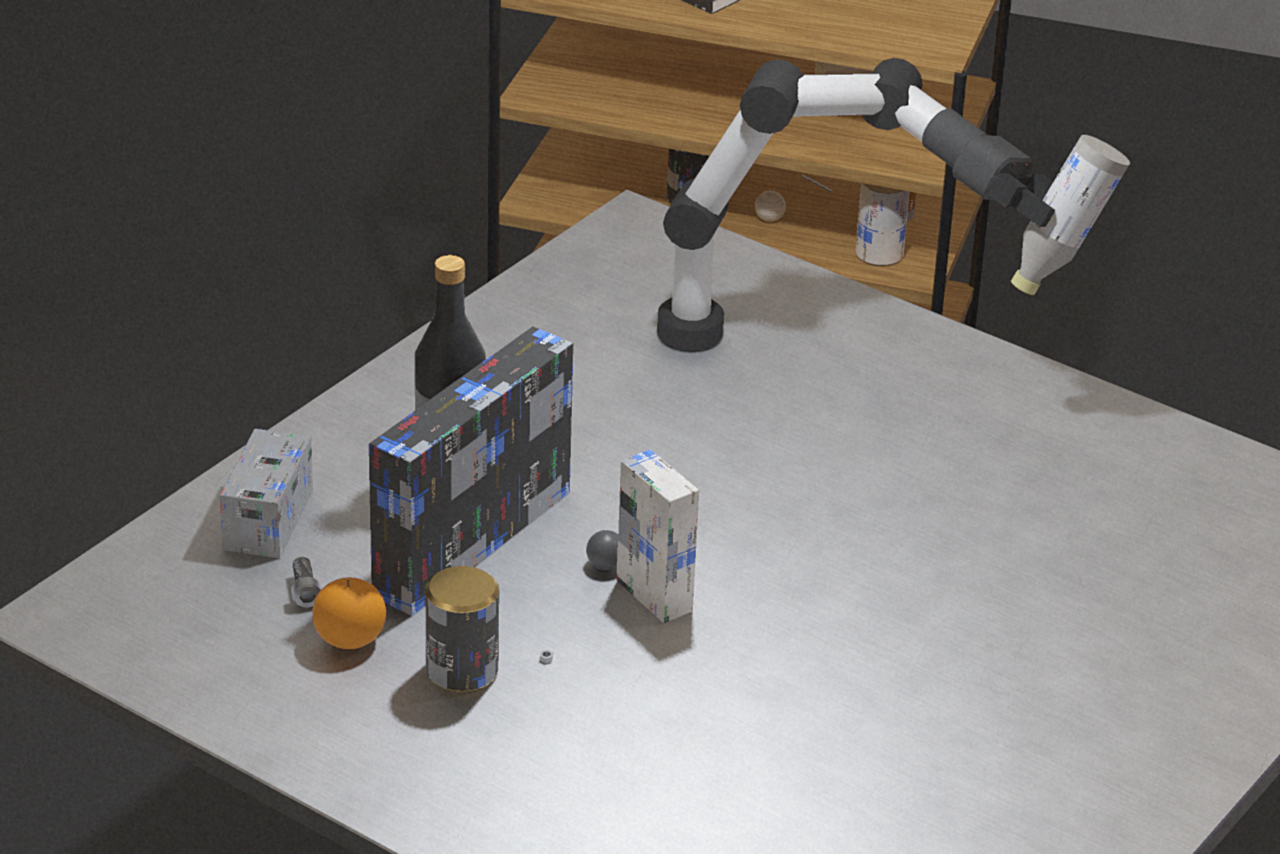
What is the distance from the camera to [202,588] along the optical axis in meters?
3.342

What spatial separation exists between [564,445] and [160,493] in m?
1.442

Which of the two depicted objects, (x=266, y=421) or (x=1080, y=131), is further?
(x=1080, y=131)

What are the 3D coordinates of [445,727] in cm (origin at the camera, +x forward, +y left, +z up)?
(317.0, 19.4, -30.0)

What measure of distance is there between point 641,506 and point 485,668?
0.237m

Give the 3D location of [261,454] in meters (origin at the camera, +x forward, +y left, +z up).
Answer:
(3.417, 0.407, -0.030)

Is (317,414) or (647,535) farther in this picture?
(317,414)

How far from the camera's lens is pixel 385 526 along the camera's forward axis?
3.272 meters

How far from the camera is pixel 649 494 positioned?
3257 millimetres

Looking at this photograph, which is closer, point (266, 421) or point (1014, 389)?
point (1014, 389)

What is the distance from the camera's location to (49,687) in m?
4.370

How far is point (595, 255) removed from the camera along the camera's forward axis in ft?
12.833

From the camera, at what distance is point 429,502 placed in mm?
3260

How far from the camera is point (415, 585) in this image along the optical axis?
3297 millimetres

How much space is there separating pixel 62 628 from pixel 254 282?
2.008m

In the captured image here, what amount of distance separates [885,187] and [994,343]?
1.821ft

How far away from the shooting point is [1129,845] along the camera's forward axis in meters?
3.059
